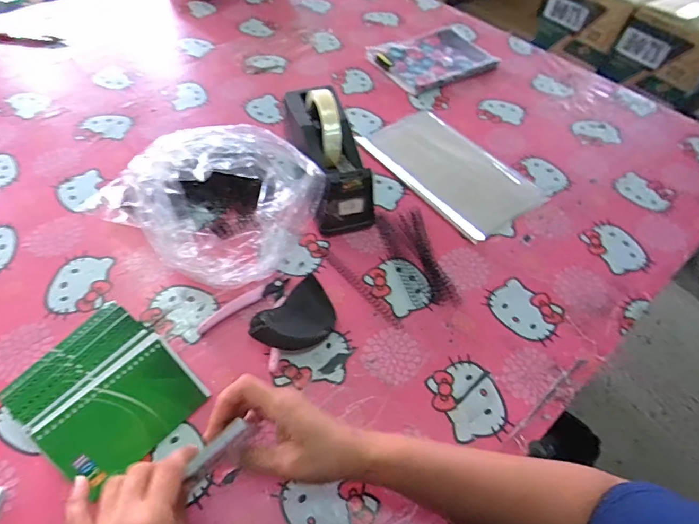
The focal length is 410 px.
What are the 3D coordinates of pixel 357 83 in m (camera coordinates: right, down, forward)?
(0.011, -0.326, 0.779)

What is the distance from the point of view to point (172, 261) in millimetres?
466

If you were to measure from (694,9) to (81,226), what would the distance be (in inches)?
63.73

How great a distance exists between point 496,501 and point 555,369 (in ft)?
0.650

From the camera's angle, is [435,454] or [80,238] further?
[80,238]

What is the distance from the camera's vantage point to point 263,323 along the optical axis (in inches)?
16.93

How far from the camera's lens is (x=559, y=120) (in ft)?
2.451

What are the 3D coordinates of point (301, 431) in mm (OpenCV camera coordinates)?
(-37, 129, 307)

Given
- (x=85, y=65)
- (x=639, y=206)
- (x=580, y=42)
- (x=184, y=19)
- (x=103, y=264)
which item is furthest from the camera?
(x=580, y=42)

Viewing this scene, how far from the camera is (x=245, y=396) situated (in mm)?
313

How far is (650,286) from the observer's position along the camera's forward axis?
552mm

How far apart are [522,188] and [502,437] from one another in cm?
36.3

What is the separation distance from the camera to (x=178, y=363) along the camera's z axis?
0.405m

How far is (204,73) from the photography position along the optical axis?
75.8cm

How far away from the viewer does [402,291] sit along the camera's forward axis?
0.515 meters

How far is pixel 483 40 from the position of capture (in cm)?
93.1

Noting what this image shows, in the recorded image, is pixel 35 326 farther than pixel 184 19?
No

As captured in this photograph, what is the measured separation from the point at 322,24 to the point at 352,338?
751 mm

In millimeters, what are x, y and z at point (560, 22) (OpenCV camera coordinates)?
(690, -787, 1467)

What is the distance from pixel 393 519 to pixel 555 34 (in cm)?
162.7

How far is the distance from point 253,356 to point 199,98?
1.639 feet

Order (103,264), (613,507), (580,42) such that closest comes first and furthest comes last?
1. (613,507)
2. (103,264)
3. (580,42)

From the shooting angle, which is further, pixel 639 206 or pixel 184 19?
pixel 184 19
